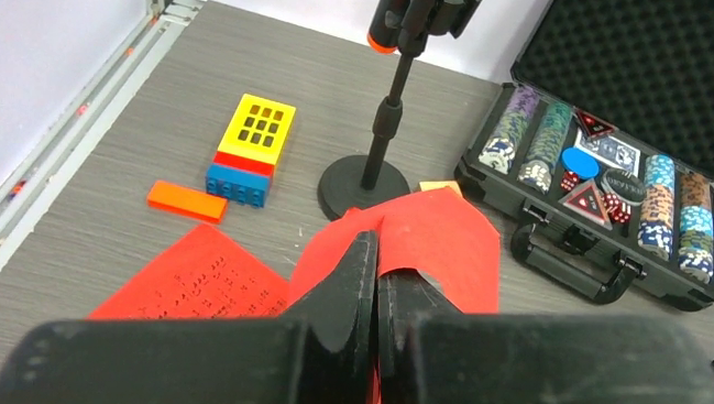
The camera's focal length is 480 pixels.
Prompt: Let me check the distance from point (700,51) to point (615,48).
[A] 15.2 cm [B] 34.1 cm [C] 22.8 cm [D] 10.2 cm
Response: D

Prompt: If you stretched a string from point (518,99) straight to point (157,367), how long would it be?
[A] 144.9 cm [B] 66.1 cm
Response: B

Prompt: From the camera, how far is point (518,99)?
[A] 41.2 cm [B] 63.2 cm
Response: B

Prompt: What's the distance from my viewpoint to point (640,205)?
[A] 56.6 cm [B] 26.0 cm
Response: A

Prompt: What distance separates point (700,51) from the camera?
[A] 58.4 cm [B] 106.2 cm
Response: A

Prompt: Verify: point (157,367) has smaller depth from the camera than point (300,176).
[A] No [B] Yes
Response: B

